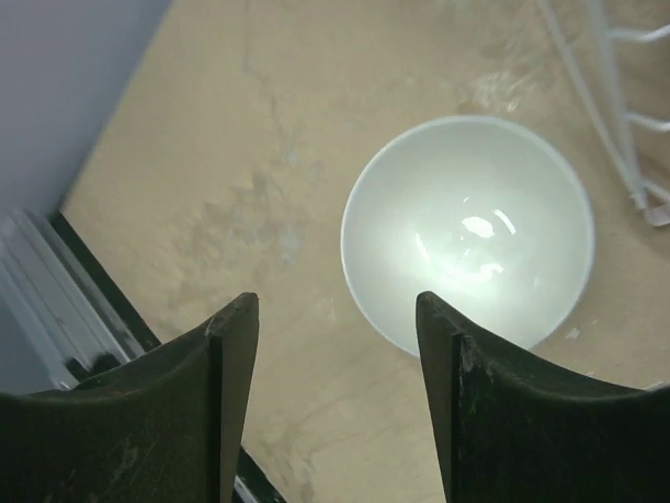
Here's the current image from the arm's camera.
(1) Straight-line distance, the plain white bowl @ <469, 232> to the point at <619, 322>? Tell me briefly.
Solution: Around 9.2 cm, point to point.
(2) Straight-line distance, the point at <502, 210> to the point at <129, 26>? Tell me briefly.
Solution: Around 36.8 cm, point to point.
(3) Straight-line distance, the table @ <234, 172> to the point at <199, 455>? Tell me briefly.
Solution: Around 28.1 cm, point to point.
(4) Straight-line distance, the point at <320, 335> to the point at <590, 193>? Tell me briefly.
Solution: Around 19.0 cm, point to point.
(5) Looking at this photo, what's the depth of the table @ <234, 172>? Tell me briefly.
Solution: Close to 34.3 cm.
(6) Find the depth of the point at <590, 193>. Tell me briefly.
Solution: About 23.5 cm.
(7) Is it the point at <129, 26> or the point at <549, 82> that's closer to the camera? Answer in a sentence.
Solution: It looks like the point at <549, 82> is nearer.
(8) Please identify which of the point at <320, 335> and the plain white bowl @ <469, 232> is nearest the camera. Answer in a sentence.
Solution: The plain white bowl @ <469, 232> is closer to the camera.
